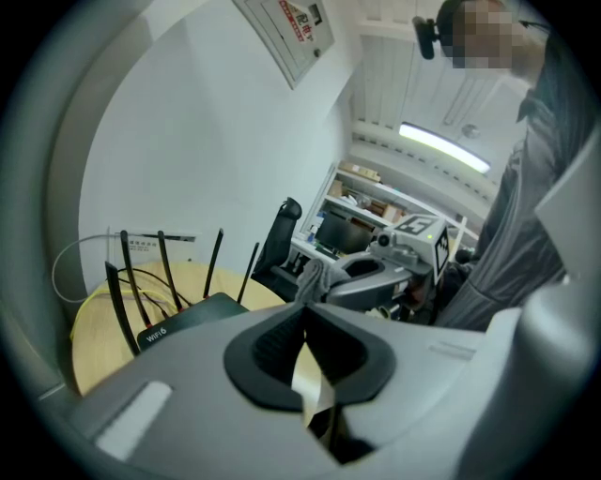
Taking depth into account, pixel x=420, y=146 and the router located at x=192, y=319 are 288.5 cm apart.
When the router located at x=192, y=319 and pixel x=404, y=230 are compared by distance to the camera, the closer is pixel x=404, y=230.
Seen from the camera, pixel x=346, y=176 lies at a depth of 176.3 cm.
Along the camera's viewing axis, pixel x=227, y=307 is 30.7 cm out.
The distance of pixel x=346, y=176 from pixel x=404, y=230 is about 185.2 cm.
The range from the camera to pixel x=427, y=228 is 14.4 cm.
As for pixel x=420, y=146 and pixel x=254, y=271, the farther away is pixel x=420, y=146.
